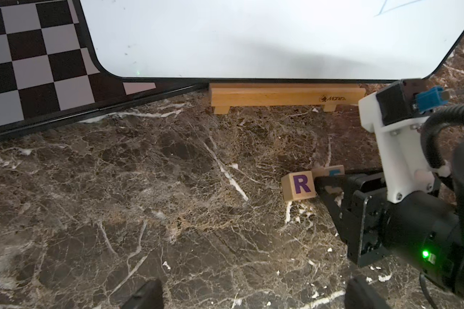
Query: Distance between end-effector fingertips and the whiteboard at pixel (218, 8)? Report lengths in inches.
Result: ~8.4 inches
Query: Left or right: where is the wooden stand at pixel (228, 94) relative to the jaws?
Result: left
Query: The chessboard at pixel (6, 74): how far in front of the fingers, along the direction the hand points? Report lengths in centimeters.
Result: ~18.9 centimeters
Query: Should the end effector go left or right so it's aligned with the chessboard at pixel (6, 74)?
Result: left
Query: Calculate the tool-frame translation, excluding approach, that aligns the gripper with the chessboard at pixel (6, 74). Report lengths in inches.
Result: 9.6 inches to the left, 1.6 inches up
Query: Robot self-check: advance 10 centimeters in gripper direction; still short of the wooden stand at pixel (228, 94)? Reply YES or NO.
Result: YES
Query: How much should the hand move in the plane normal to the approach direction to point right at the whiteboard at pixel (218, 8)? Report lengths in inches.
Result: 1.1 inches to the left, 3.7 inches up
